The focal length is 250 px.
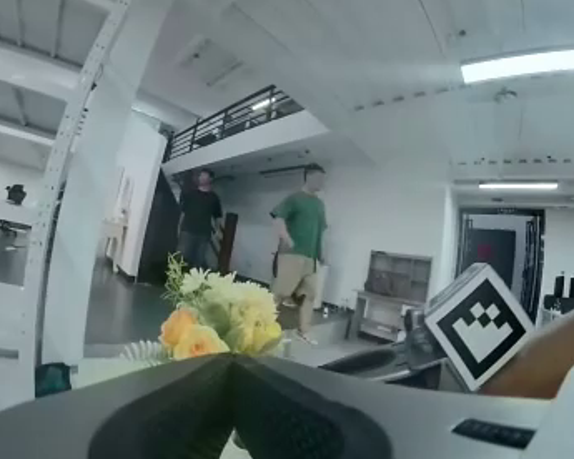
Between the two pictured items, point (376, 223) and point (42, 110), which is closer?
point (42, 110)

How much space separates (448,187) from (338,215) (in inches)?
67.22

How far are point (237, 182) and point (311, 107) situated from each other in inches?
139.63

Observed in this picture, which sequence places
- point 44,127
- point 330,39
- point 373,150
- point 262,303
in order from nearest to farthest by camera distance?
1. point 262,303
2. point 44,127
3. point 330,39
4. point 373,150

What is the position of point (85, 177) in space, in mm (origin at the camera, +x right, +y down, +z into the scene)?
(-967, -257, 960)

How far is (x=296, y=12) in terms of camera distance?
163.2cm

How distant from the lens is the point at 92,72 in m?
0.610

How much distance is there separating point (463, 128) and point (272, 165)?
3300mm

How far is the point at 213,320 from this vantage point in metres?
0.227

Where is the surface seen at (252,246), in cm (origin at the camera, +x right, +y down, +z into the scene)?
(-71.2, 36.4, 511.8)

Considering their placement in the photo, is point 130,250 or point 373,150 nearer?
point 130,250

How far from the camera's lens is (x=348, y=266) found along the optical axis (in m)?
3.919

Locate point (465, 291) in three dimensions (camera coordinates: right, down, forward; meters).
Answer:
(0.139, 0.048, 0.178)

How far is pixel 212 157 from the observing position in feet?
15.483

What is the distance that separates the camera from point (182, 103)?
21.158ft

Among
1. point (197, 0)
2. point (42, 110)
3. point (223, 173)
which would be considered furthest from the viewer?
point (223, 173)

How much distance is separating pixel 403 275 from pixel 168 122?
7.578 meters

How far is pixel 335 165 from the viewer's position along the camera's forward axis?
14.376 feet

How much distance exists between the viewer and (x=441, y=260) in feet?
10.484

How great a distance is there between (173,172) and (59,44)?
17.143ft

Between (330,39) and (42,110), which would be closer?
(42,110)

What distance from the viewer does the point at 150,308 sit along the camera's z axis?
2.142 m

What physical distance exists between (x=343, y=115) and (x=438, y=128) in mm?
1257
